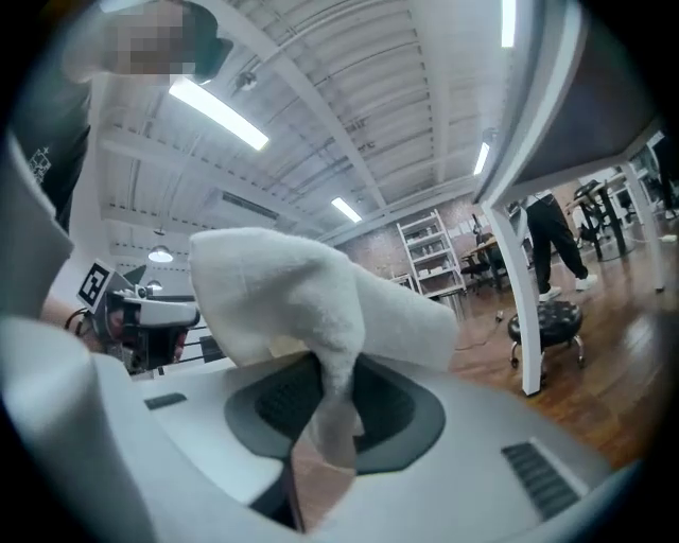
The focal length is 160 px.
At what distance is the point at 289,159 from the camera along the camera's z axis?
7.703 ft

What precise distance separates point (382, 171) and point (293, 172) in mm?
1895

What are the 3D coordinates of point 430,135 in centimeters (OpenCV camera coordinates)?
(170.3, -253.4, 224.7)

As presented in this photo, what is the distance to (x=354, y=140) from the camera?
2256mm

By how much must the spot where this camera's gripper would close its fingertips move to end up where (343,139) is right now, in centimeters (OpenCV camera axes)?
(5.7, -190.0, 179.9)

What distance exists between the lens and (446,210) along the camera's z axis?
3.675 metres

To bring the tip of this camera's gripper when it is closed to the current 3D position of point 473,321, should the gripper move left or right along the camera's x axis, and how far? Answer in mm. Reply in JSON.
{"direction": "right", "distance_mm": 1296}

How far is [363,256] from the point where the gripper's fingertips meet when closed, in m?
4.639

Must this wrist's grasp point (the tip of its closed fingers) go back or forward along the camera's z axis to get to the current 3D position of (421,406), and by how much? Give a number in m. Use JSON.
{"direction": "back", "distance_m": 0.043}

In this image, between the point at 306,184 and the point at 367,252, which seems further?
the point at 367,252

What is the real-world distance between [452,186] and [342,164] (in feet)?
9.842

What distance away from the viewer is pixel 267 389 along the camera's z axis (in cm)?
7.2

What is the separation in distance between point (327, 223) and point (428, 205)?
9.658ft

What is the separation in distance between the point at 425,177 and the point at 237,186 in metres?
4.238

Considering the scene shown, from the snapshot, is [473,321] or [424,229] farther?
[424,229]

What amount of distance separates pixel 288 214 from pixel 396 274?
3.097 m

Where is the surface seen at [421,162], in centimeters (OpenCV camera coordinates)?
(185.4, -241.9, 299.8)

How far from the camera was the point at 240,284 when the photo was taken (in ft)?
0.269

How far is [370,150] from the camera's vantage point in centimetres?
250.7

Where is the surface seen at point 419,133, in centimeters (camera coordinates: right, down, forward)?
(145.2, -248.6, 220.7)

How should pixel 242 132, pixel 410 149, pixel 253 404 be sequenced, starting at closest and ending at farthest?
pixel 253 404, pixel 242 132, pixel 410 149

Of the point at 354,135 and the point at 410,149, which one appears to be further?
the point at 410,149

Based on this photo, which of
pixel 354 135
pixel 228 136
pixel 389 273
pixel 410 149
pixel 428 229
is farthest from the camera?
pixel 389 273

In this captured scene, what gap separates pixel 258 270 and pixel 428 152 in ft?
13.381

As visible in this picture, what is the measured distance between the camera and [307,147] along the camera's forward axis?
7.267ft

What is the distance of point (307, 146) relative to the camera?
219.9 cm

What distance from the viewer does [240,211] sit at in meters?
2.818
